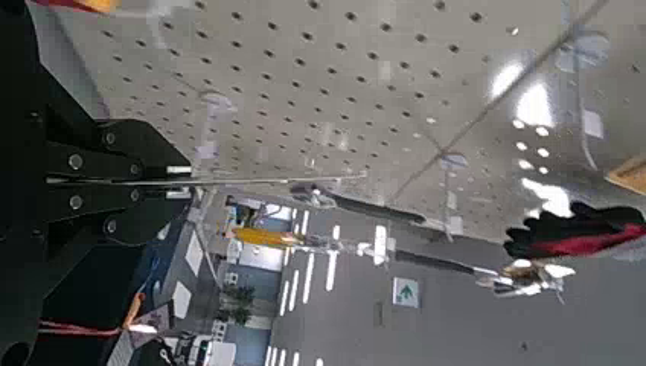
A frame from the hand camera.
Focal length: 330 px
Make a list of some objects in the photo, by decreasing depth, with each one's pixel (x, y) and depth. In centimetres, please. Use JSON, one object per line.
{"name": "green potted plant", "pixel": [241, 314], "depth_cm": 570.0}
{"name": "black and red glove", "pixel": [590, 231], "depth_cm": 36.8}
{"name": "white perforated pegboard", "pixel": [247, 87], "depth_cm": 33.5}

